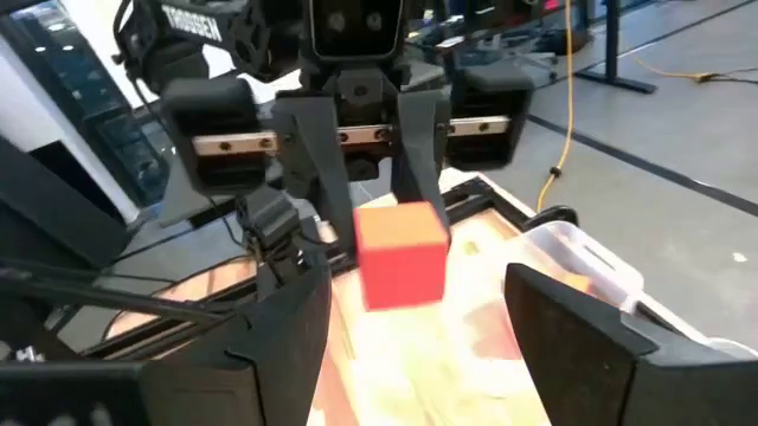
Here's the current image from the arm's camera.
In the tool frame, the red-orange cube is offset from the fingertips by 0.5 cm left, 0.1 cm up and 2.9 cm forward.
